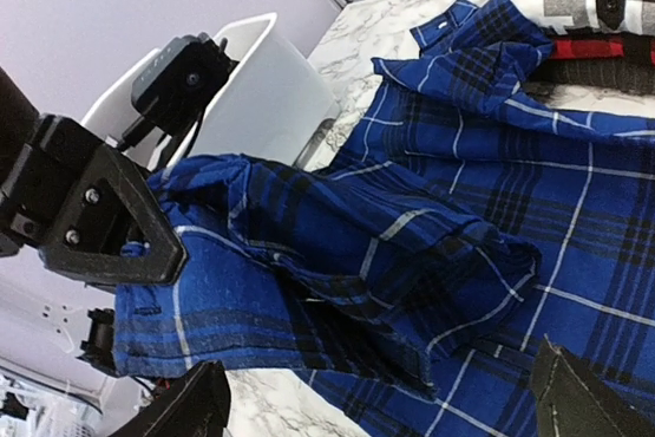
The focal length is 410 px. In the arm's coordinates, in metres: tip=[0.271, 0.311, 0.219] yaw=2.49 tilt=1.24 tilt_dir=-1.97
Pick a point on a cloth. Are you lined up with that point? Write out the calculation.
Cloth: pixel (633, 78)
Going straight down, the gripper lands at: (551, 415)
Gap right in the image ≈ 0.146 m
Gap up in the image ≈ 0.226 m
Image right, in the arm's axes = (cos(yaw), sin(yaw)) = (cos(2.49), sin(2.49)) = (-0.795, 0.606)
Image up, in the arm's axes = (-sin(yaw), cos(yaw)) = (-0.606, -0.795)
Move = gap right * image right + gap up * image up = 0.146 * (-0.795, 0.606) + 0.226 * (-0.606, -0.795) = (-0.253, -0.091) m
Target = tip + move = (0.271, 0.311) + (-0.253, -0.091) = (0.018, 0.220) m
Distance to move = sqrt((-0.253)^2 + (-0.091)^2) = 0.269 m
Lined up (within 0.02 m)? 0.269 >= 0.02, so no
